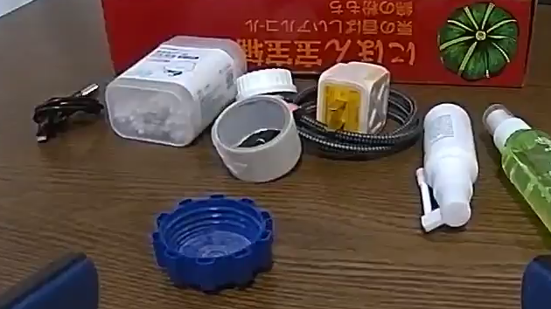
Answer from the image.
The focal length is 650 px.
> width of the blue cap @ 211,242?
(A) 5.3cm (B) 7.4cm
(A) 5.3cm
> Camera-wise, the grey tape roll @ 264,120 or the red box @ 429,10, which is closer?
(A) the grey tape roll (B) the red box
(A) the grey tape roll
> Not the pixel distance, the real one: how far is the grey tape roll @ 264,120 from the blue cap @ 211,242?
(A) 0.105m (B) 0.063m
(A) 0.105m
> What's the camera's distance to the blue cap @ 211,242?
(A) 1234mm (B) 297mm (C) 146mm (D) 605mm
(B) 297mm
